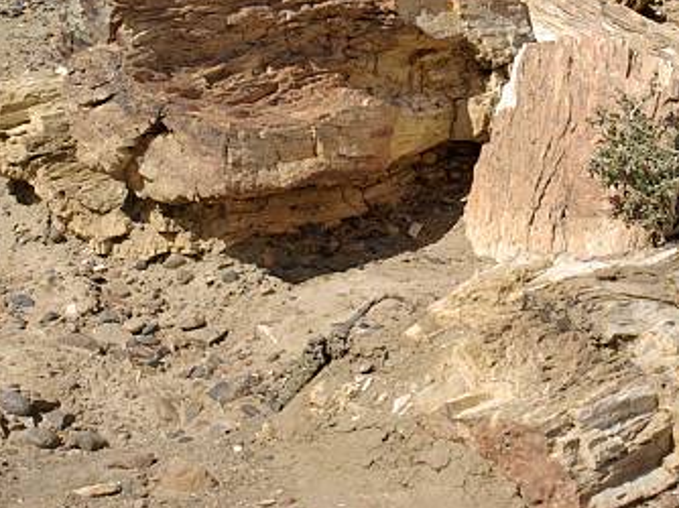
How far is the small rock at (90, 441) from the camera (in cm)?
471.9
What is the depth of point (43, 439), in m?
4.707
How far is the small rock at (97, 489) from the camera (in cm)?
425.6
